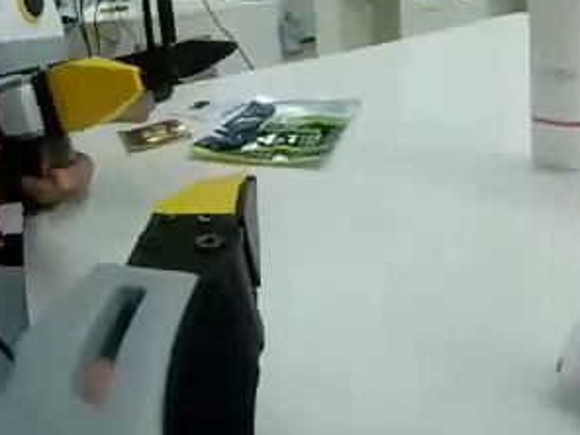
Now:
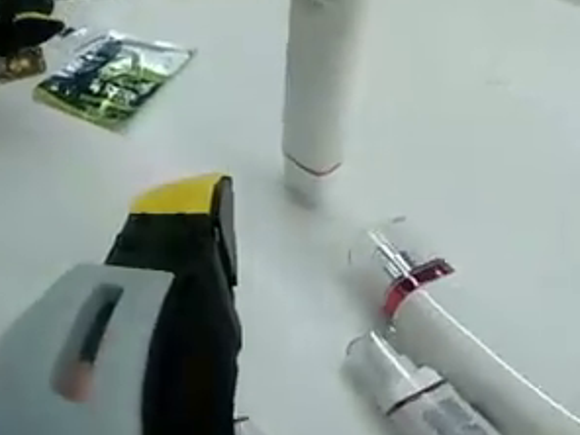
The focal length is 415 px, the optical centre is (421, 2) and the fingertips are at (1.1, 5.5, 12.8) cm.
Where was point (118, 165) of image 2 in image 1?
[335, 195]
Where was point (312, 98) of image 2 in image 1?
[566, 46]
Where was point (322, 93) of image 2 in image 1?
[578, 38]
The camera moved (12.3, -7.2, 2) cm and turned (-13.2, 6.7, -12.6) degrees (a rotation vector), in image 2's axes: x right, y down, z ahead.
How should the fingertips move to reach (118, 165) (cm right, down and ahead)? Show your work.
In image 1: (335, 195)
Lens distortion: too large to triangulate
Depth ≈ 22.6 cm
Right of the camera ≈ -22.2 cm
Down from the camera ≈ 12.0 cm
From the fingertips = (right, down, depth) − fingertips = (-22.2, 12.0, 22.6) − (1.1, 5.5, 12.8) = (-23.3, 6.5, 9.8) cm
If I closed now, would that point be between the fingertips? no
